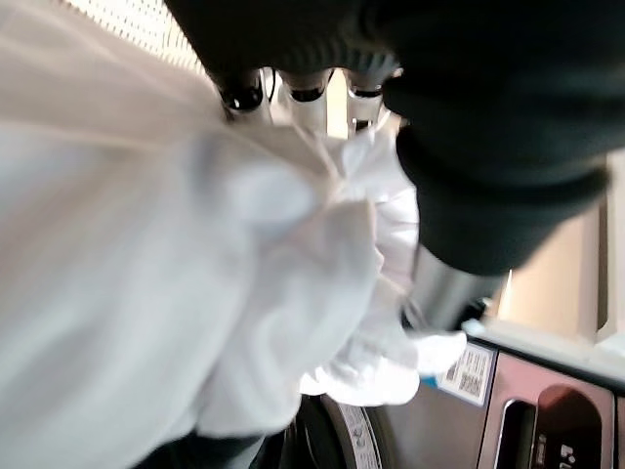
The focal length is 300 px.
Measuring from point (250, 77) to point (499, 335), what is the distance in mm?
327

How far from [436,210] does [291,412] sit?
7.2 centimetres

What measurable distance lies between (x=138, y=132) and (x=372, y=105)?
0.299ft

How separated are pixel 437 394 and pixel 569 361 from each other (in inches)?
5.09

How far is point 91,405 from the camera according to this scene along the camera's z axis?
0.078 meters

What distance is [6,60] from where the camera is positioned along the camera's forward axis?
0.124m

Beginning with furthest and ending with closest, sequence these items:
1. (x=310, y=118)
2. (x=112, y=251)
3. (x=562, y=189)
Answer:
(x=310, y=118) > (x=112, y=251) > (x=562, y=189)

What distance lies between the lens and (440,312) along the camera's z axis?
100 mm

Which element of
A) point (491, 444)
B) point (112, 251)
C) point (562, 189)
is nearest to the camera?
point (562, 189)

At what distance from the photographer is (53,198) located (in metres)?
0.087

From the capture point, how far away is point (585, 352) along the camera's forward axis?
0.961ft

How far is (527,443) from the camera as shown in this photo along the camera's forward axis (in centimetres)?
27.1

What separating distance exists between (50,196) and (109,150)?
2.1cm

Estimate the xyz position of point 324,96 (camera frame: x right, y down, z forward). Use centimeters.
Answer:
(0.3, -6.5, 12.8)

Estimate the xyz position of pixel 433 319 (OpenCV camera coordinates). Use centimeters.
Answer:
(3.9, 2.3, 10.3)

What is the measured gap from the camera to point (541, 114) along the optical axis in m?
0.049

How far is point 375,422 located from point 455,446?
0.074 m

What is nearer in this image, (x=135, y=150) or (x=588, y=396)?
(x=135, y=150)

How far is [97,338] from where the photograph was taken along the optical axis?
0.079m

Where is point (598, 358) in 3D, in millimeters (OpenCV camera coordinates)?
(265, 100, 289)

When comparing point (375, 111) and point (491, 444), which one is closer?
point (375, 111)

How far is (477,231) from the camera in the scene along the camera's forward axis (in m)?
0.075

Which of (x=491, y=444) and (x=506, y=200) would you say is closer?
(x=506, y=200)
